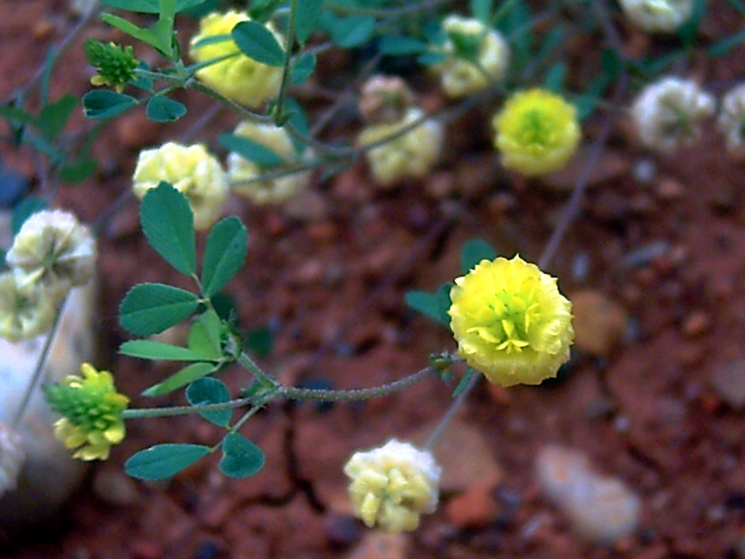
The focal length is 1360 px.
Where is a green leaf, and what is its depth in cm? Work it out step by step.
Location: (164, 351)
Edges: (119, 346), (220, 357)
Size in the image = sqrt((220 - 119)**2 + (357 - 346)**2) = 102 px
Actual size ~ 1.1 cm
Distance = focal length * actual size / size in the image = 1360 * 1.1 / 102 = 14.7 cm
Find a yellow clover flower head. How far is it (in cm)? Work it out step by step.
Location: (511, 321)
Edges: (472, 269), (551, 376)
Size in the image = sqrt((551 - 472)**2 + (376 - 269)**2) = 133 px
Actual size ~ 1.3 cm
Distance = focal length * actual size / size in the image = 1360 * 1.3 / 133 = 13.3 cm
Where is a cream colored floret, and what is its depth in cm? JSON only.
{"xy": [393, 485], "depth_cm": 14.9}
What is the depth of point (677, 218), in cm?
22.2
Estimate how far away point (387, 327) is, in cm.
22.0
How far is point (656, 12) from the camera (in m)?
0.187
